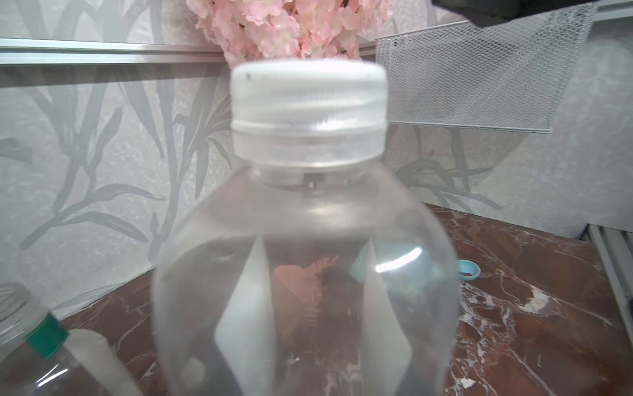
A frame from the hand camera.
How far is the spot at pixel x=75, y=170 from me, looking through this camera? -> approx. 39.6 centimetres
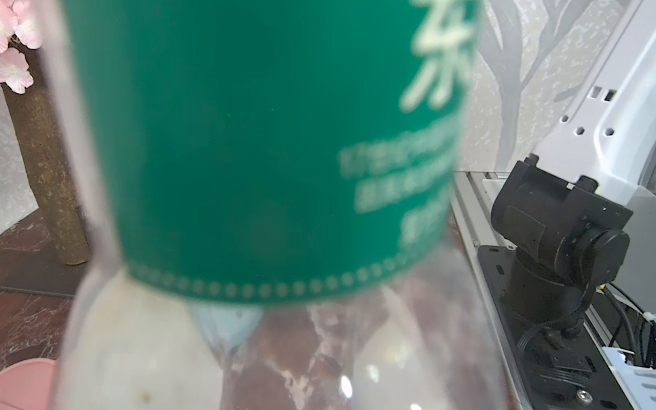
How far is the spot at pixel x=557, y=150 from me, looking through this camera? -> approx. 32.4 centimetres
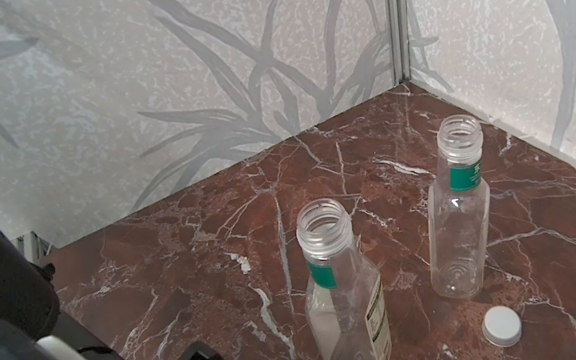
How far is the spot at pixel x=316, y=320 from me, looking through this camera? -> approx. 34.5 centimetres
